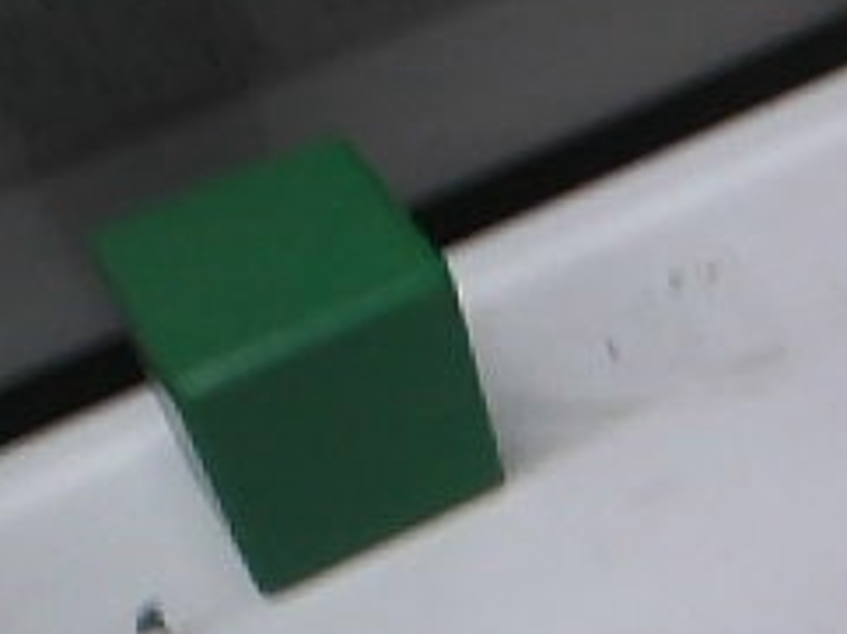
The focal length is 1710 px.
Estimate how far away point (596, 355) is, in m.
0.338
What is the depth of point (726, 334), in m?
0.339
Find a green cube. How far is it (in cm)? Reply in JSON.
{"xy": [292, 302], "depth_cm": 27.8}
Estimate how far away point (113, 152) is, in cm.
31.2
